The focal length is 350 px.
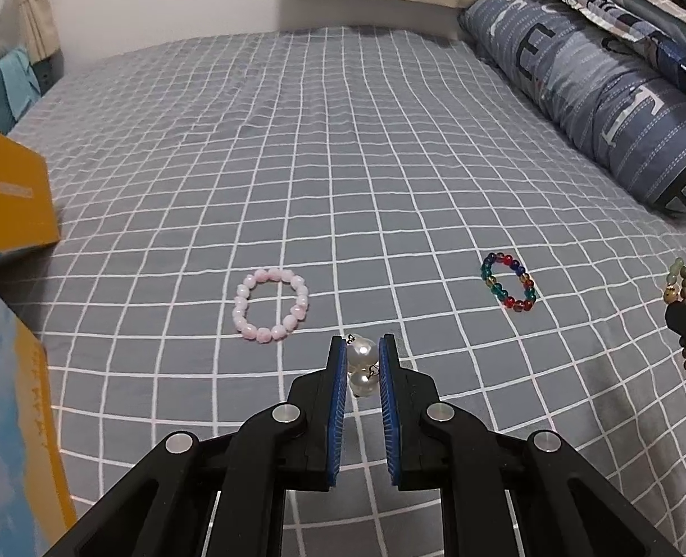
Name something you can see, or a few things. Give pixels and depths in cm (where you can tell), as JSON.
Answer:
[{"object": "grey checked bedsheet", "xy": [364, 150], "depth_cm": 49.4}, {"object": "pink bead bracelet", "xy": [271, 304]}, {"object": "multicoloured bead bracelet", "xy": [508, 281]}, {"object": "open yellow-and-blue box", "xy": [10, 403]}]

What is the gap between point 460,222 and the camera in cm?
37.8

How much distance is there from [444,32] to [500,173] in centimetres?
80.8

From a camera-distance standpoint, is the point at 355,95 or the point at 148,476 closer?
the point at 148,476

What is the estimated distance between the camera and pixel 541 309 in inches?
11.51

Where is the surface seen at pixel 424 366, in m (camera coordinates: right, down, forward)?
(0.062, 0.068, 0.256)

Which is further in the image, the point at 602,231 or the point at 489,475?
the point at 602,231

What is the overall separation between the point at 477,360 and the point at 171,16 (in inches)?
48.31

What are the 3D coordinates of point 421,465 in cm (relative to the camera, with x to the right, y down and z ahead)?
(1.6, 3.9, 6.3)

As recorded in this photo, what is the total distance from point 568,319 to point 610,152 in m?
0.45

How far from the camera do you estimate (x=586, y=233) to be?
36.7cm

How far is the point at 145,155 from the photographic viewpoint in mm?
480

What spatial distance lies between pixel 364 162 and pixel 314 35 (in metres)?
0.68

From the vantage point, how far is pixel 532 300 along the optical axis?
0.967ft

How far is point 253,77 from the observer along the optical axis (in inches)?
27.83

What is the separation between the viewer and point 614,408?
0.723 feet

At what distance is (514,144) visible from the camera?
0.55 meters

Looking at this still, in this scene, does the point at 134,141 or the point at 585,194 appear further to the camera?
the point at 134,141
